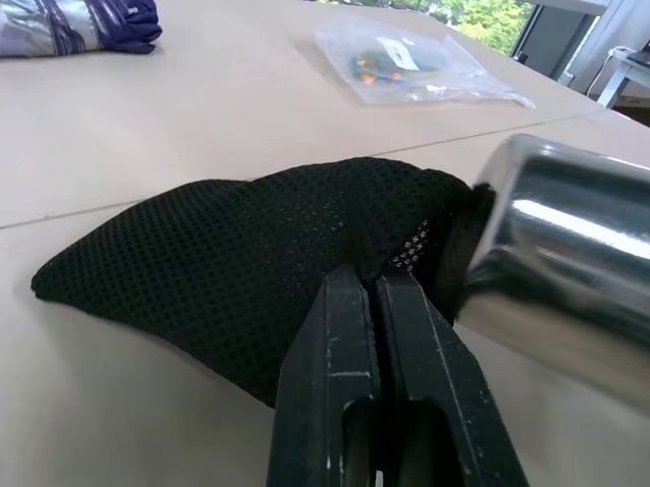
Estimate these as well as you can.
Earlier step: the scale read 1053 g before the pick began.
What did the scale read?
1053 g

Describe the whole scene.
A dark gripper is at a piece of black mesh fabric on a pale surface, with a shiny metallic cylinder to the right. Behind them are a clear plastic bag with colorful contents and a purple and silver folded item. Greenery shows through a window at the top.

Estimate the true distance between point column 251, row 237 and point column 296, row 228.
~1.5 cm

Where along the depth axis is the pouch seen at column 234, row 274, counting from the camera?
~11.6 cm

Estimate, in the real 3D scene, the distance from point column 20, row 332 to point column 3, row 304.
~1.5 cm

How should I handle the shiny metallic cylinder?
Grip it firmly; it may slip or roll.

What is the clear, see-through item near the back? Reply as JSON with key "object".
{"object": "plastic bag"}

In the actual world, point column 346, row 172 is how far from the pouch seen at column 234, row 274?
~4.4 cm

